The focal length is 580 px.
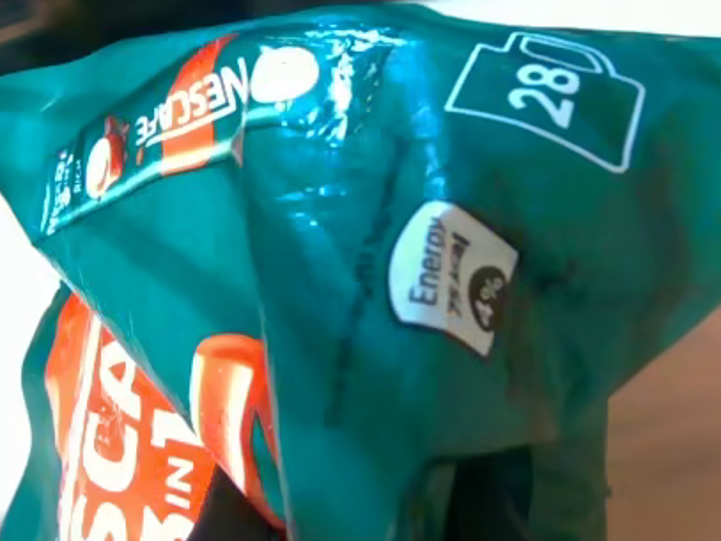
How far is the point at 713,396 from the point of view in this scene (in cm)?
52.7

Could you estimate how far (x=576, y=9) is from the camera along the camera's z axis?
38.8cm

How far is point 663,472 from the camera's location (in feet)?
1.621

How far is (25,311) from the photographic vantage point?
0.392m

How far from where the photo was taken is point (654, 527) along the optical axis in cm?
46.6

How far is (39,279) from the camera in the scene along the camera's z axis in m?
0.383

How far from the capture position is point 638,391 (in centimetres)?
55.0
